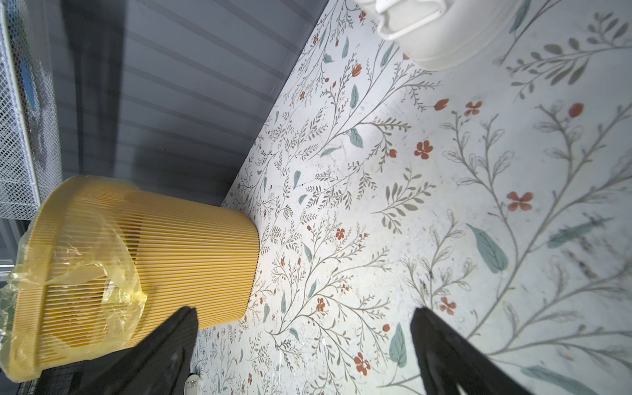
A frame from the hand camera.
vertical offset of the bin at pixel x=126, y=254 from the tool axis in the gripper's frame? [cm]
down by 11.9 centimeters
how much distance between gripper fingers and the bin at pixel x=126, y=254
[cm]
about 32.1 centimeters
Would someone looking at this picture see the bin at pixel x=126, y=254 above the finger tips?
yes
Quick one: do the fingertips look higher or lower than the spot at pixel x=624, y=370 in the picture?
higher
